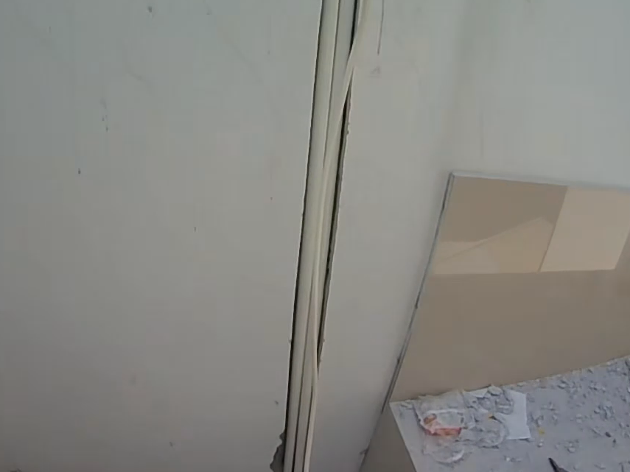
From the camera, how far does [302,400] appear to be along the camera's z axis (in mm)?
1038

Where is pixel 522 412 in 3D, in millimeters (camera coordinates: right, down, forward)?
(542, 458, 1026)

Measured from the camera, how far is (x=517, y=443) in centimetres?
93.6

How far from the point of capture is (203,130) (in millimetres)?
700

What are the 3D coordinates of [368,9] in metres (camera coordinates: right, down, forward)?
(0.088, -0.357, 0.649)

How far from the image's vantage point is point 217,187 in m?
0.748

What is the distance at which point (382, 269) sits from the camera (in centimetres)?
87.6

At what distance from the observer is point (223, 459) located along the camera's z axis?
1.110 m

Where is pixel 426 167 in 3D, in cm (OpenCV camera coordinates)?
(19.7, -12.0, 78.2)

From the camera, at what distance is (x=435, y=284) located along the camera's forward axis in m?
1.478

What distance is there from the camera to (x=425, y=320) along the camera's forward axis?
56.25 inches

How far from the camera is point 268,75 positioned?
67.6cm

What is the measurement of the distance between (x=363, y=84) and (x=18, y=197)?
0.634 meters

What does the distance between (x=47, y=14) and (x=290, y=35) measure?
387mm

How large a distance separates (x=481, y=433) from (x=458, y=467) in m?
0.123
